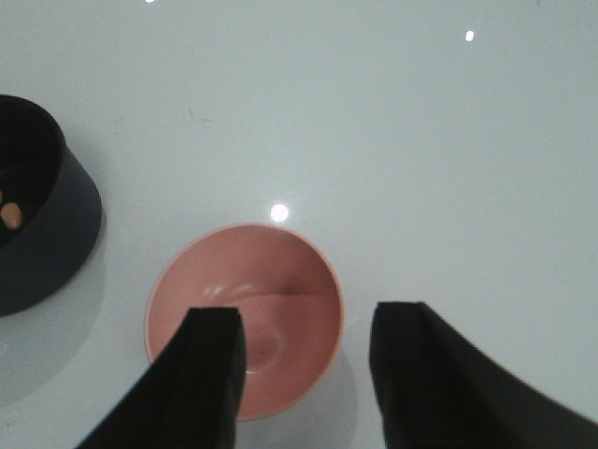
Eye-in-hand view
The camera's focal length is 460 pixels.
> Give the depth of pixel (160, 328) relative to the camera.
31.7 centimeters.
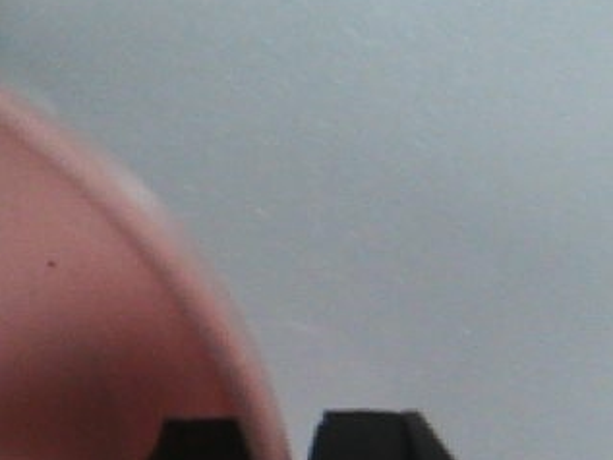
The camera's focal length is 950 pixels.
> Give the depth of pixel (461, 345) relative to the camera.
26.2 centimeters.
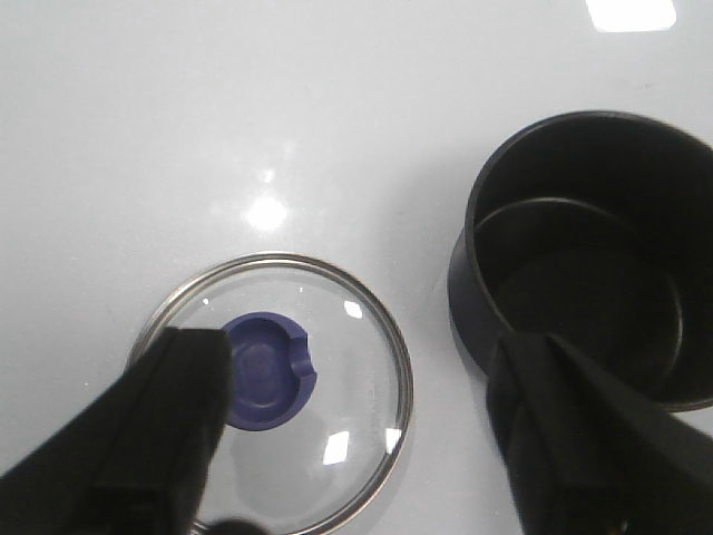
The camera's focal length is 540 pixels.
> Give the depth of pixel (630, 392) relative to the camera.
8.5 centimeters.
